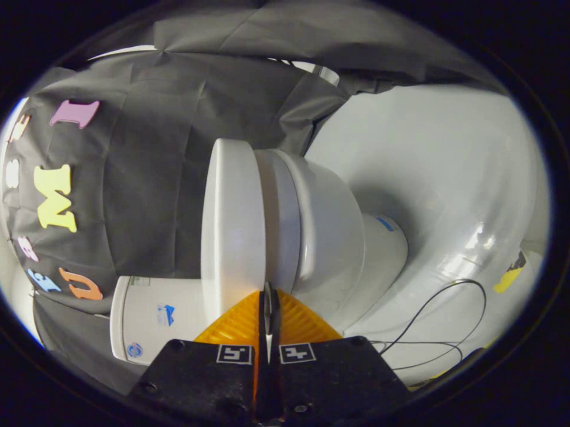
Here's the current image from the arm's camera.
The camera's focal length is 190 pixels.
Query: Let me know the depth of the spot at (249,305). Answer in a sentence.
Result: The z-distance from the camera to the spot at (249,305) is 0.110m.
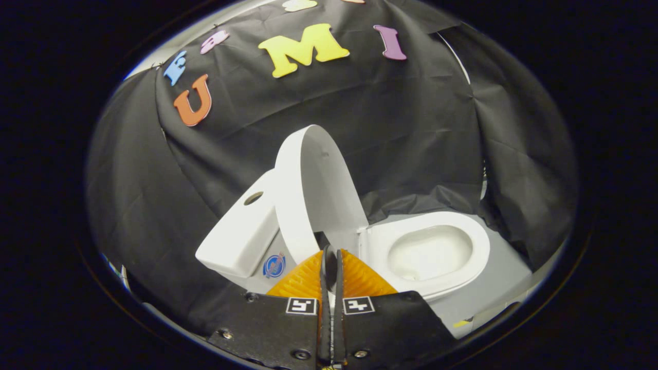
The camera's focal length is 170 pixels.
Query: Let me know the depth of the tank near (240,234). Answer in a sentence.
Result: The z-distance from the camera to the tank near (240,234) is 0.193m.
